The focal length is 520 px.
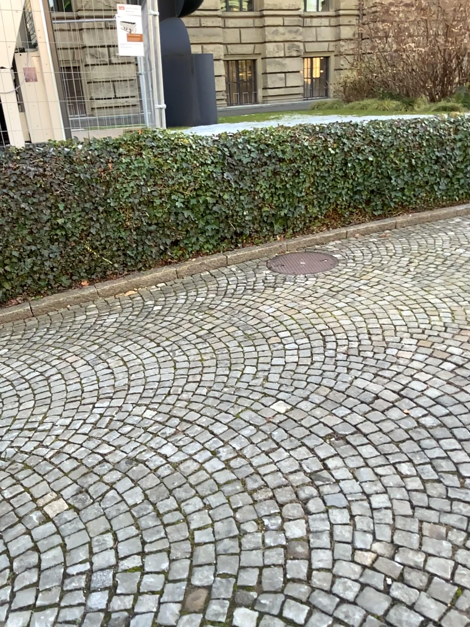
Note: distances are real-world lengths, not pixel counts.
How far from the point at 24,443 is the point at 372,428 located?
1.97 meters

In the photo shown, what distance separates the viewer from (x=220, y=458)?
2.69 meters

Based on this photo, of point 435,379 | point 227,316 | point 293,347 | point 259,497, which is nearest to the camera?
point 259,497

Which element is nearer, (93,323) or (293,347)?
(293,347)

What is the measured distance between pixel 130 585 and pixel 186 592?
227 millimetres

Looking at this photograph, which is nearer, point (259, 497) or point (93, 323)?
point (259, 497)

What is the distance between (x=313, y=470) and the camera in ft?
8.27

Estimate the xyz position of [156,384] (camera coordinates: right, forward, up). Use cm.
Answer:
(-52, 345, -52)

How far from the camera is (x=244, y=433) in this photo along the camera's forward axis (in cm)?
287

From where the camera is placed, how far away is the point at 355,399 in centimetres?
308

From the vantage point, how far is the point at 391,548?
2.03 metres

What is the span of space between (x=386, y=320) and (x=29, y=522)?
2822 millimetres

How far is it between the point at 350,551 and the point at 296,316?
239 cm

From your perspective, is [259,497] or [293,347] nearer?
[259,497]

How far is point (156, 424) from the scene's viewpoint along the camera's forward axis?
3037 millimetres

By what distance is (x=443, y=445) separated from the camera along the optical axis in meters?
2.62

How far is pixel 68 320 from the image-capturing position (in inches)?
183

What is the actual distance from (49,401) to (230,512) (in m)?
1.64

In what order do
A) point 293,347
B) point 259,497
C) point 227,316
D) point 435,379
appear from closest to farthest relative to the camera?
point 259,497
point 435,379
point 293,347
point 227,316

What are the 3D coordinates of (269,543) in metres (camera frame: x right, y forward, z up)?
(0.14, 2.10, -0.96)

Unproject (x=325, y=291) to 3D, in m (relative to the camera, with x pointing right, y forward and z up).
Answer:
(0.83, 4.69, 0.14)

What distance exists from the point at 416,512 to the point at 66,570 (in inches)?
57.9

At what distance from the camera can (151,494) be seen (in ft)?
8.09
